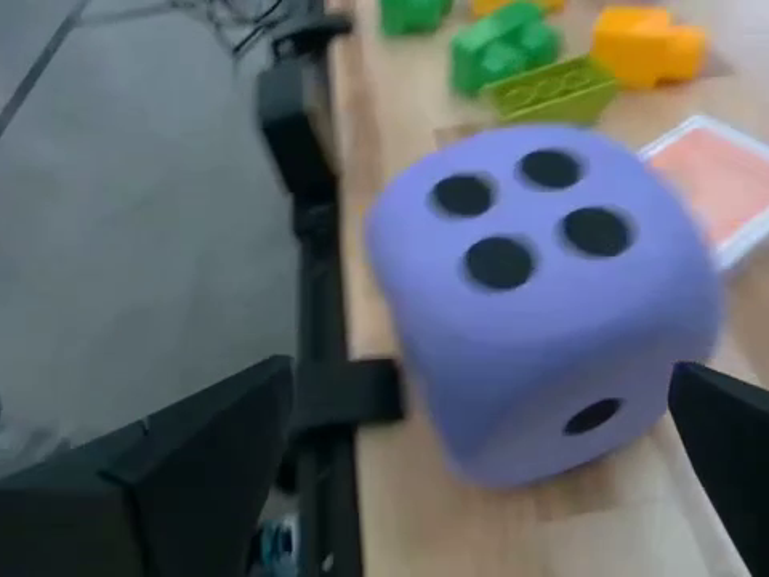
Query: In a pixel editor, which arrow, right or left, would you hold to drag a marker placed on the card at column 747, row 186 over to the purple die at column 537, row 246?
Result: left
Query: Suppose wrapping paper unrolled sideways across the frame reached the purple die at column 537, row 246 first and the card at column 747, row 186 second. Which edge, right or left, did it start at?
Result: left
